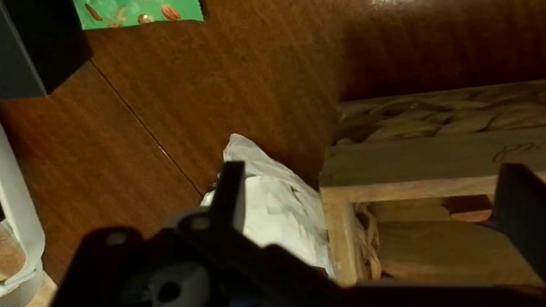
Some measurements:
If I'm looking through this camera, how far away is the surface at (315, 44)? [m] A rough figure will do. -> approximately 0.32 meters
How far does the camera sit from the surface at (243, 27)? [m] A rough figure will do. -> approximately 0.32 meters
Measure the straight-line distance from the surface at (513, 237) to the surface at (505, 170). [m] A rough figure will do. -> approximately 0.02 meters
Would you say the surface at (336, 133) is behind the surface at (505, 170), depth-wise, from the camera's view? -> yes
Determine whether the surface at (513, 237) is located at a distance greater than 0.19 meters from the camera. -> no
